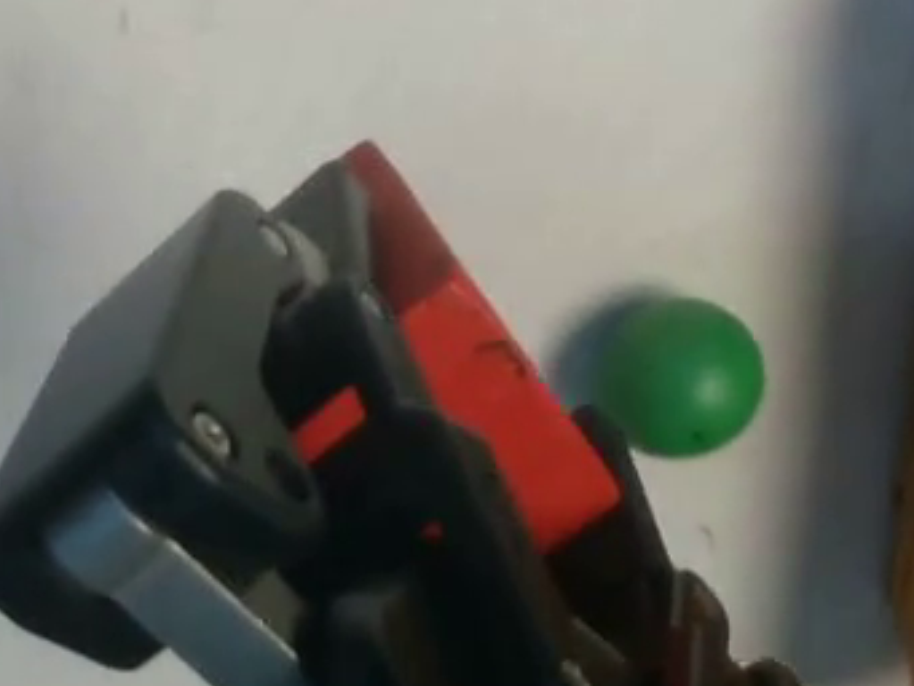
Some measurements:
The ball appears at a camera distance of 42.6 centimetres.
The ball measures 4.2 centimetres across.
